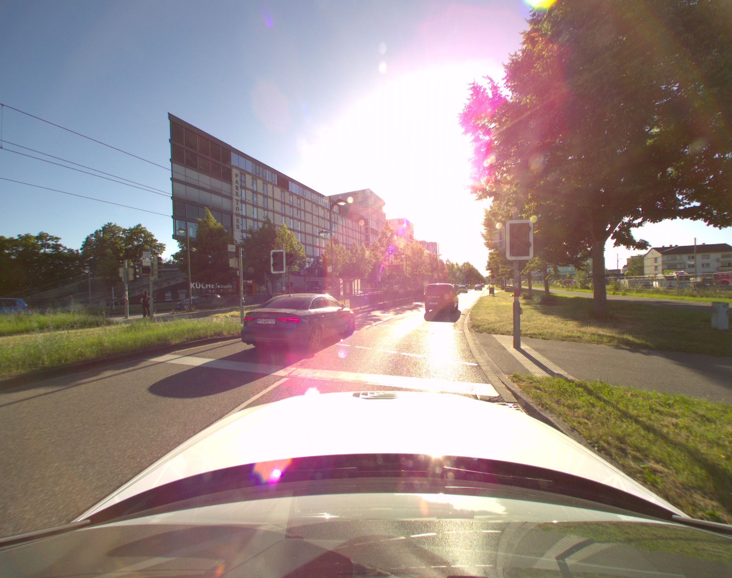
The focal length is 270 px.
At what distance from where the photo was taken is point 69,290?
37345 millimetres

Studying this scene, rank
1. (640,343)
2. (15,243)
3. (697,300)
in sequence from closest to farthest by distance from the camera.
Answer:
(640,343)
(697,300)
(15,243)

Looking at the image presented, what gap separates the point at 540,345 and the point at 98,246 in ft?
254

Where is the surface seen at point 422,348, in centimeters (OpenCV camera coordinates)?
(132, 155, 699)

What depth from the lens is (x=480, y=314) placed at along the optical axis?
520 inches

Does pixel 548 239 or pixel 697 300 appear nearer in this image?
pixel 548 239

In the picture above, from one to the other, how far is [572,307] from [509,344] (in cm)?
1306

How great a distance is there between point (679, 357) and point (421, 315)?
10268 mm

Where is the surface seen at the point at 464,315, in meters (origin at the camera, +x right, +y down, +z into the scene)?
(5.14, 1.53, 15.00)

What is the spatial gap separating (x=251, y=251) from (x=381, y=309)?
2810 centimetres

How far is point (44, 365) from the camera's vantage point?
187 inches

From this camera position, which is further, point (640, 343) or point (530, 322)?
point (530, 322)

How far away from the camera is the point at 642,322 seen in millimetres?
9507

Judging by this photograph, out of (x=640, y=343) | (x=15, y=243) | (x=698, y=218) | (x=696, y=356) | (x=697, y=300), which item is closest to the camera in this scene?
(x=696, y=356)

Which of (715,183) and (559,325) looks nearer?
(715,183)

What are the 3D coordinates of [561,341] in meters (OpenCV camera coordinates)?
(5.18, 1.47, 7.45)

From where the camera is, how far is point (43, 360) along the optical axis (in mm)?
4936

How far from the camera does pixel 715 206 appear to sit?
23.3ft

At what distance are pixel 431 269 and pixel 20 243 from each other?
6793cm

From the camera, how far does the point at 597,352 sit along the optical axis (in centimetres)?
627

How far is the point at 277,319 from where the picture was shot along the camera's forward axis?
18.5 ft

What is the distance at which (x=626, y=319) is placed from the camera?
1039cm

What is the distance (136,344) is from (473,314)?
12.2 metres
